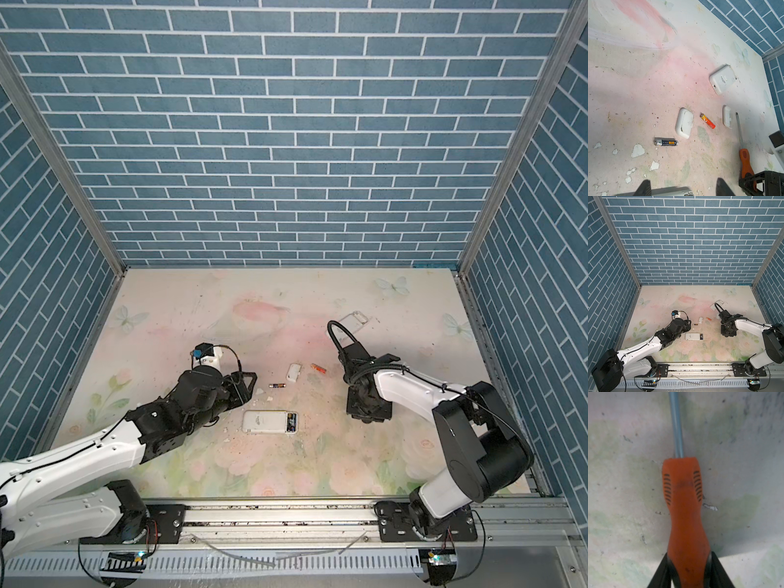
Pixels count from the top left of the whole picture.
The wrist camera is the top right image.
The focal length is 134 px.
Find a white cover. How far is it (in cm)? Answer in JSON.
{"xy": [684, 123], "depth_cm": 26.3}
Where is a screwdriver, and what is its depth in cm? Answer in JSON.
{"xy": [739, 131], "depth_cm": 39.4}
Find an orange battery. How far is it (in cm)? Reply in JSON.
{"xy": [707, 121], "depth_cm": 31.0}
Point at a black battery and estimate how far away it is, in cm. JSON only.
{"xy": [665, 142], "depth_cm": 22.9}
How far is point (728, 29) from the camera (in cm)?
54.4
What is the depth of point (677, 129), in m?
0.26
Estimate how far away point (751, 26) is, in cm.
59.3
